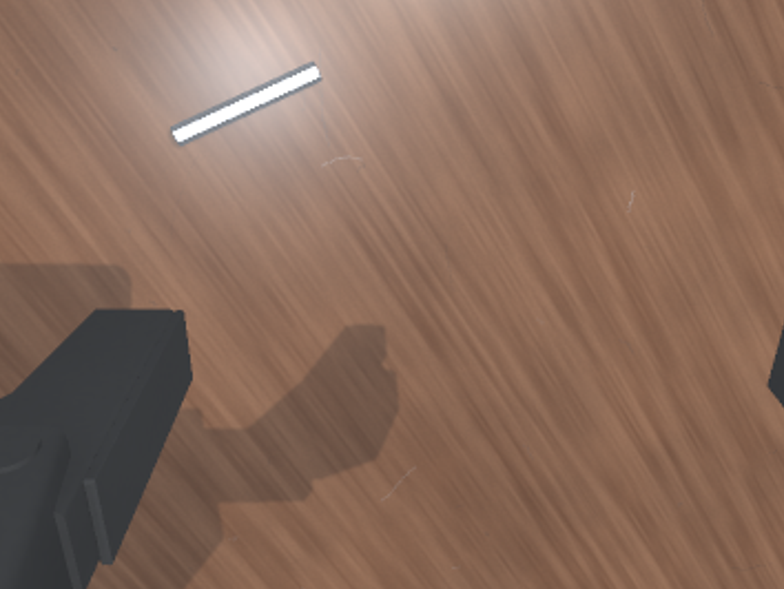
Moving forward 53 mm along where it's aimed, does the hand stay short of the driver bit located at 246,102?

Yep.

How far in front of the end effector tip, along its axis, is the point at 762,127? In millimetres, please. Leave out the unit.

138

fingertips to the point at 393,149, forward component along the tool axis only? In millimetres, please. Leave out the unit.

115

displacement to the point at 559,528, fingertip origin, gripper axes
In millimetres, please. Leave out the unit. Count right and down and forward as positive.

+45, +140, +101

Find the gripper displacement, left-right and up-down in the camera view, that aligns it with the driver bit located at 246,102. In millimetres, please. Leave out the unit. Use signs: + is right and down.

-48, -1

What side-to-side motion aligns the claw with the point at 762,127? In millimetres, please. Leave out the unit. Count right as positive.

+101

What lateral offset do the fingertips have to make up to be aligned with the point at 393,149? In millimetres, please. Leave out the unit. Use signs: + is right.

-10

